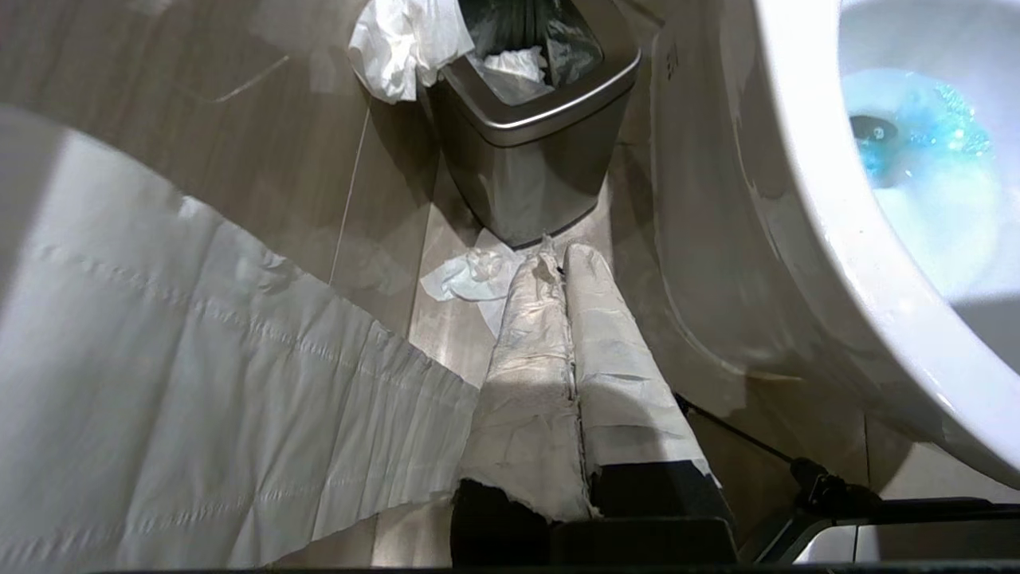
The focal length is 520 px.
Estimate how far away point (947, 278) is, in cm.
44.1
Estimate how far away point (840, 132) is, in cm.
29.7
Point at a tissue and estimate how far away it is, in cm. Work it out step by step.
Position in the image: (409, 38)
Edge pixels: (347, 51), (469, 51)
Size in pixels = 469 − 347 = 122 px
Real size ≈ 10.4 cm
Depth = focal length × real size / size in pixels = 520 × 10.4 / 122 = 44.3 cm
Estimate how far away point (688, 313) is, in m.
0.671
